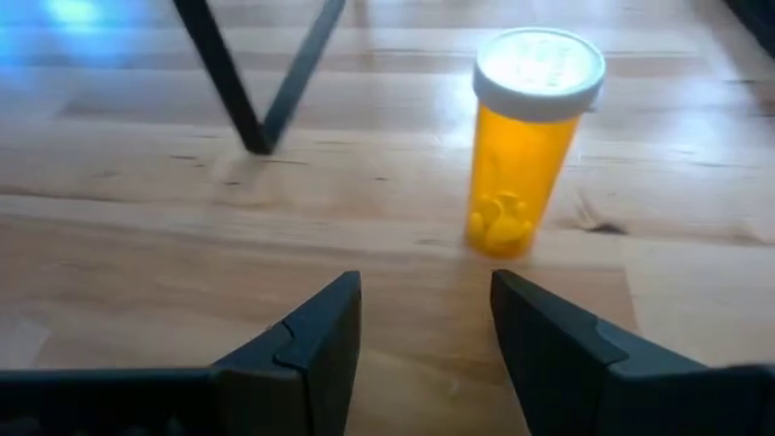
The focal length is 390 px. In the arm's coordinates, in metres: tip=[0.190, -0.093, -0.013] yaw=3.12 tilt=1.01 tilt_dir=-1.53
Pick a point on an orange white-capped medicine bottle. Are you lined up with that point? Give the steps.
Orange white-capped medicine bottle: at (539, 72)
Going straight down, the gripper lands at: (433, 301)
Gap right in the picture ≈ 0.024 m
Gap up in the picture ≈ 0.019 m
Picture right, in the arm's axes = (cos(yaw), sin(yaw)) = (cos(3.12), sin(3.12)) = (-1.000, 0.022)
Picture up, in the arm's axes = (-sin(yaw), cos(yaw)) = (-0.022, -1.000)
Move = gap right × picture right + gap up × picture up = 0.024 × (-1.000, 0.022) + 0.019 × (-0.022, -1.000) = (-0.024, -0.018) m
New position = tip + move = (0.190, -0.093) + (-0.024, -0.018) = (0.166, -0.111) m
Distance to move = √((-0.024)² + (-0.018)²) = 0.030 m
Lined up (within 0.02 m)? 0.030 ≥ 0.02, so no
